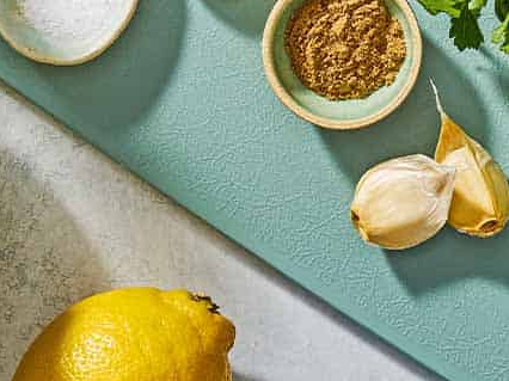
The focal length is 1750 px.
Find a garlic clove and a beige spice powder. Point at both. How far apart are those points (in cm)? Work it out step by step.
Garlic clove: at (472, 180), depth ≈ 58.6 cm
Beige spice powder: at (344, 43), depth ≈ 58.8 cm
Difference in the image plane ≈ 6.3 cm
Depth difference = 58.8 − 58.6 = 0.2 cm
Distance = √(difference in the image plane² + depth difference²) = √(6.3² + 0.2²) = 6.3 cm
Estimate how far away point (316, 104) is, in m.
0.593
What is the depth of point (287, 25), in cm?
59.4
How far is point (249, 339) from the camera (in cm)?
60.3
